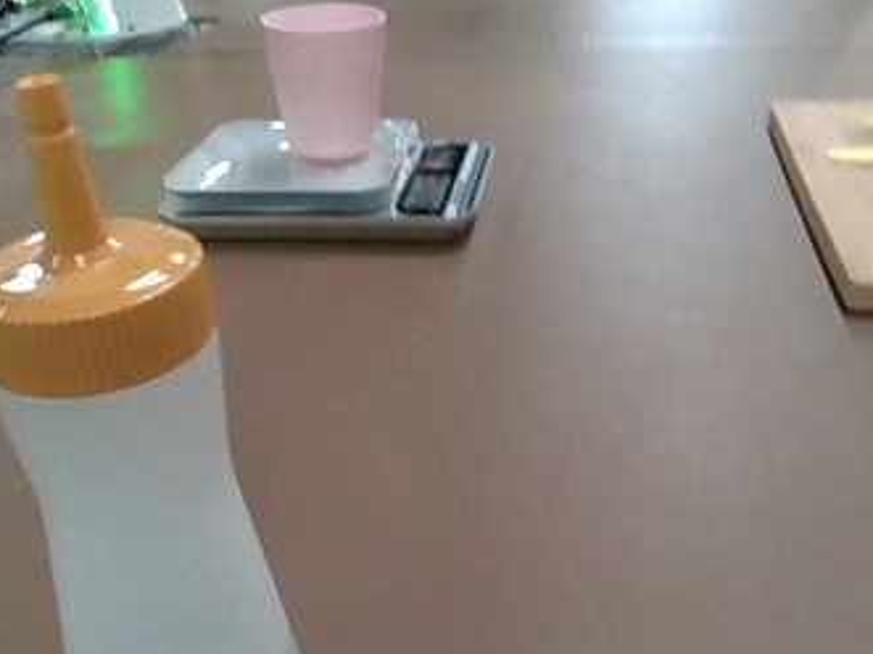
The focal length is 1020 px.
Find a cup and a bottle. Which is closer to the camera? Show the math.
Cup: at (325, 48), depth: about 59.9 cm
Bottle: at (90, 325), depth: about 19.0 cm
Depths: 19.0 < 59.9
Closer: bottle
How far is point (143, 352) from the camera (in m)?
0.197
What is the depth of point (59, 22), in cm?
115.0
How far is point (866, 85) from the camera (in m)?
0.870
